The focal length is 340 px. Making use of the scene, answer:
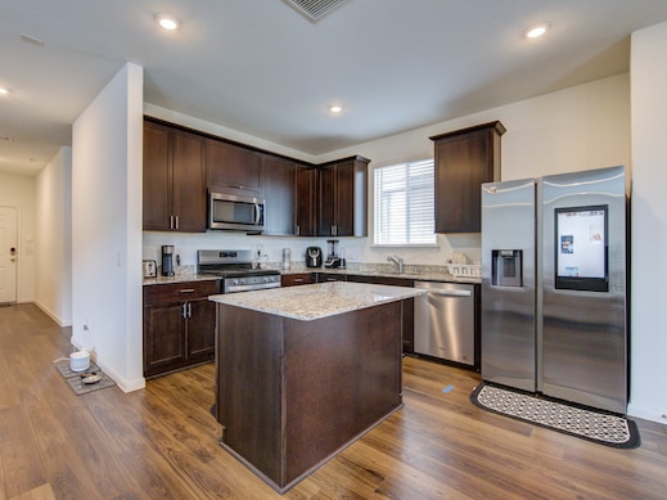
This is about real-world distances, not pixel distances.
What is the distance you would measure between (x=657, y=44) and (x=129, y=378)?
15.9 feet

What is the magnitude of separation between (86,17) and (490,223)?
140 inches

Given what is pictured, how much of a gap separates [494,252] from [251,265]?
3029 mm

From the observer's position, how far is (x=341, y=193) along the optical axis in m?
4.96

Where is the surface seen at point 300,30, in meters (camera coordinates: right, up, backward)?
(-0.25, 1.59, -2.42)

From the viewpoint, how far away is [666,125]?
8.51ft

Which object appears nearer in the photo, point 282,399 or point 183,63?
point 282,399

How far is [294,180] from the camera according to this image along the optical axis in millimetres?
4944

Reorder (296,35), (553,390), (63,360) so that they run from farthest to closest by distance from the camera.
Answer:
1. (63,360)
2. (553,390)
3. (296,35)

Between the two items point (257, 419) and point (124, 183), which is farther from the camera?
point (124, 183)

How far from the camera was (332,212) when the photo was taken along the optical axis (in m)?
5.05

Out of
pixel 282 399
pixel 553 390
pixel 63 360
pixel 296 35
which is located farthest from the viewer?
pixel 63 360

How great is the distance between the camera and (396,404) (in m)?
2.67

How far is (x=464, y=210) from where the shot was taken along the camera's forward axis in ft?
12.6

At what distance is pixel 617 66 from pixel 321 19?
2.66m

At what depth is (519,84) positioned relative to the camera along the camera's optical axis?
340cm

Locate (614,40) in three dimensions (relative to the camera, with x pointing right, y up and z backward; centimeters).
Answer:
(213, 160, -274)

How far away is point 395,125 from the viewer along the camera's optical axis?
4430mm

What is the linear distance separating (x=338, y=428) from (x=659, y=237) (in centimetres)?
263

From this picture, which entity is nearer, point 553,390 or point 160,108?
point 553,390

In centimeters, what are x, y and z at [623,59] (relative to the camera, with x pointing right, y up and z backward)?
(242, 160, -302)

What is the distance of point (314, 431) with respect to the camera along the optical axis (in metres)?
1.92

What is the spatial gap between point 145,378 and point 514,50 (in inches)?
165
